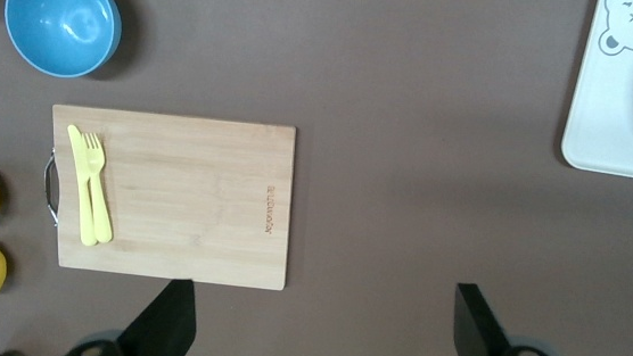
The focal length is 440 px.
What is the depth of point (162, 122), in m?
0.594
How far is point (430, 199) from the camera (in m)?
0.618
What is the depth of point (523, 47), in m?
0.577
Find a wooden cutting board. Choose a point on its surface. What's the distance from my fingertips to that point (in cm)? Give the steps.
Where the fingertips would meet: pixel (325, 307), depth ≈ 16.4 cm
Wooden cutting board: pixel (198, 188), depth ≈ 60.9 cm
Ahead = object depth - fingertip depth = 60.9 - 16.4 = 44.5 cm
Right of the fingertips ≈ -20.3 cm
Down from the fingertips ≈ 0.3 cm
Total distance = √(ahead² + right² + down²) = √(44.5² + (-20.3)² + 0.3²) = 48.9 cm
